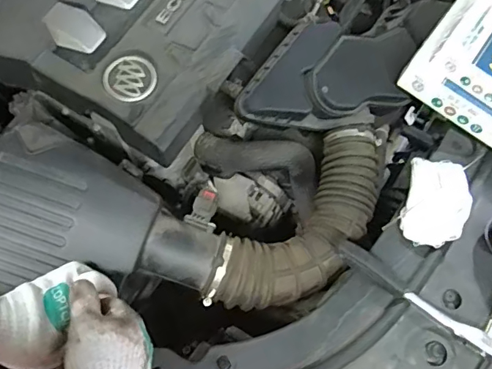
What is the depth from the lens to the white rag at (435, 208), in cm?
68.0
